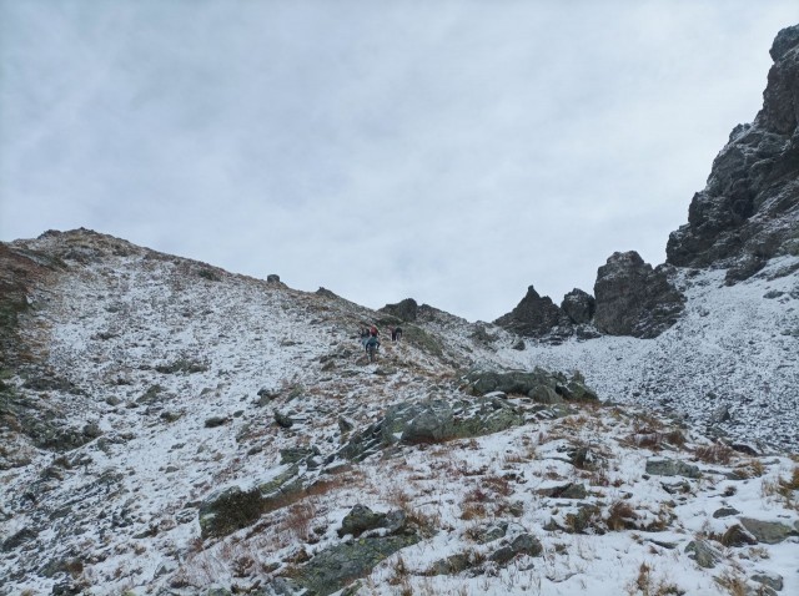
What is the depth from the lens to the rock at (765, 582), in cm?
616.4
